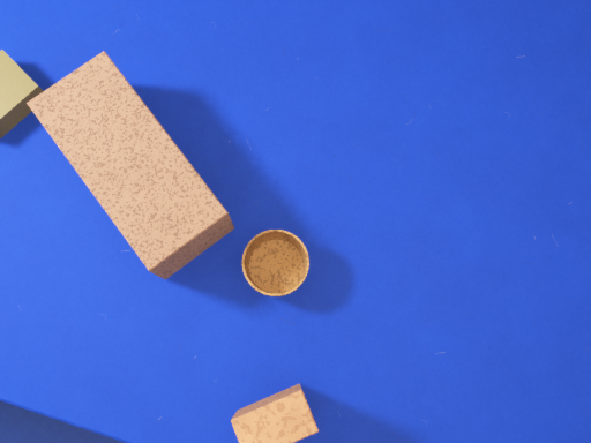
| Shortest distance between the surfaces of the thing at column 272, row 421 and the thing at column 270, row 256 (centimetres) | 7 |
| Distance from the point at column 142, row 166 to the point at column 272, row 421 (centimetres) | 20 |
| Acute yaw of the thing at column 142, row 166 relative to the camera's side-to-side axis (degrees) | 52 |
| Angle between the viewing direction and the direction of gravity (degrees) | 11 |
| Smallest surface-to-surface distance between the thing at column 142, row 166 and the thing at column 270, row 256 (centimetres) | 2 |
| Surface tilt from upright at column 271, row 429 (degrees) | 90 |
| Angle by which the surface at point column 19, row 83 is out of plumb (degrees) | 90 |
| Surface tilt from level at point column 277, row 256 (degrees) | 0 |
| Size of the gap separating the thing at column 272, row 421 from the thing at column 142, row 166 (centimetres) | 11 |
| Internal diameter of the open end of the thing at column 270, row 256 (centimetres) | 5 |
